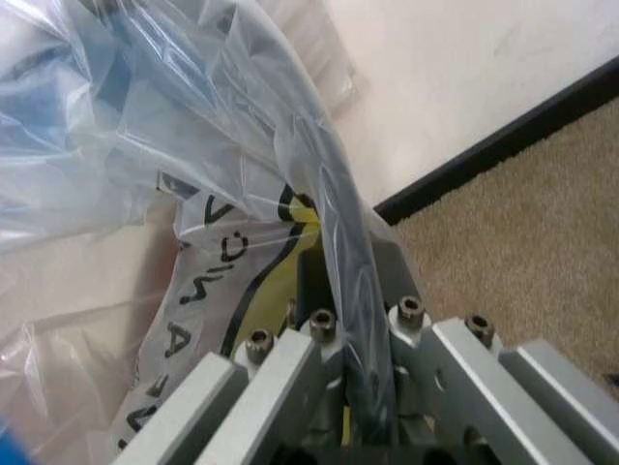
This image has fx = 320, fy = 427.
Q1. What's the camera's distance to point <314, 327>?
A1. 3 inches

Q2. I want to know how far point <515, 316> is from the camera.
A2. 16 inches

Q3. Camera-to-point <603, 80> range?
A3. 17 inches

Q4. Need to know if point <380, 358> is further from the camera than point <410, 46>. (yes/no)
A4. no

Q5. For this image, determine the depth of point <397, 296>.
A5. 4 inches

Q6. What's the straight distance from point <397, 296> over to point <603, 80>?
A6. 21 inches

